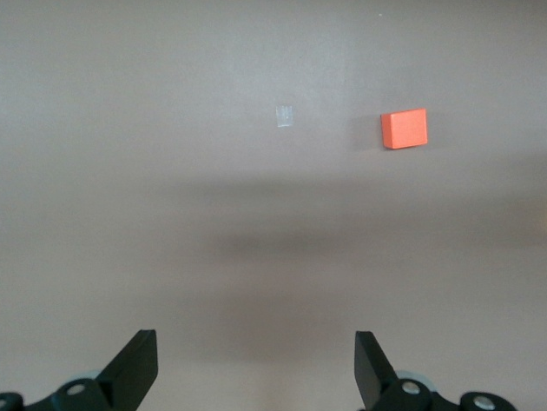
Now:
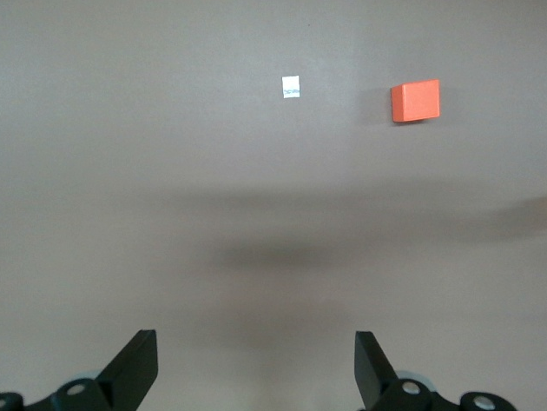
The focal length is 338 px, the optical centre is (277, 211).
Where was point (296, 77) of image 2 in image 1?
[289, 107]
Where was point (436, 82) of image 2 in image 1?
[423, 111]
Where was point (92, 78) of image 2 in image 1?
[94, 112]
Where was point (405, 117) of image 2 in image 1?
[393, 145]
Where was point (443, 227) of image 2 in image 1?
[434, 245]
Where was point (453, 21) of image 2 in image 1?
[439, 50]
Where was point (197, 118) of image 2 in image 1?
[195, 147]
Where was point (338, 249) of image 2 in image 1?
[333, 268]
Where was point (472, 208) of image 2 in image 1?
[462, 226]
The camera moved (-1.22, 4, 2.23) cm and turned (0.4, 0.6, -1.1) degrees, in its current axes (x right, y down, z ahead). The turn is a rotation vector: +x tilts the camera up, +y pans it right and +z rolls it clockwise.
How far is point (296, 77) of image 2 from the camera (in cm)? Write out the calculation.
Match in image 1: (289, 107)
Lens distortion: small
Without the rotation = (289, 107) rotated by (-0.4, -0.6, 1.1) degrees = (287, 110)
Shift in y = 110 − 77 = 33 px
Pixels from centre = 110 − 211 = -101 px
Depth = (focal length × move down − pixels from centre × move ahead) / shift = (338 × 4 − (-101) × 2.23) / 33 = (1352 − (-225.23)) / 33 = 1577.23 / 33 = 47.8 cm
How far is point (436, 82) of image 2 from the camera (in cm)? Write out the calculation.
Match in image 1: (423, 111)
Lens distortion: small
Without the rotation = (423, 111) rotated by (-0.4, -0.6, 1.1) degrees = (420, 117)
Shift in y = 117 − 82 = 35 px
Pixels from centre = 117 − 211 = -94 px
Depth = (focal length × move down − pixels from centre × move ahead) / shift = (338 × 4 − (-94) × 2.23) / 35 = (1352 − (-209.62)) / 35 = 1561.62 / 35 = 44.6 cm
